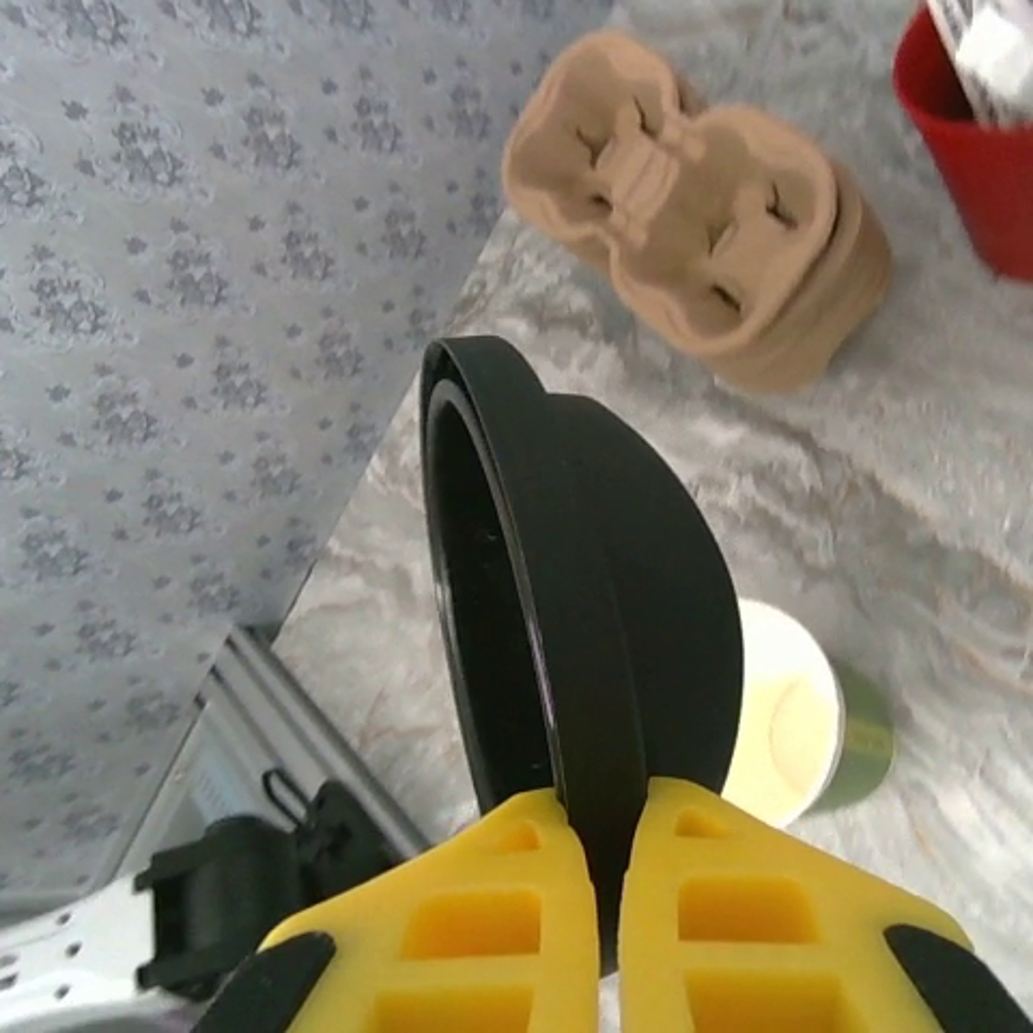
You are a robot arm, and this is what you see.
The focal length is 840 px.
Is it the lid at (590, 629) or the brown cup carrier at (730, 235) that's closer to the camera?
The lid is nearer.
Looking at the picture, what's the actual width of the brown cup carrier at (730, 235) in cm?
Around 10.5 cm, I'd say.
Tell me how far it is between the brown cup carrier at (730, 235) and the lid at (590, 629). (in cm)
Roughly 37.8 cm in a straight line.
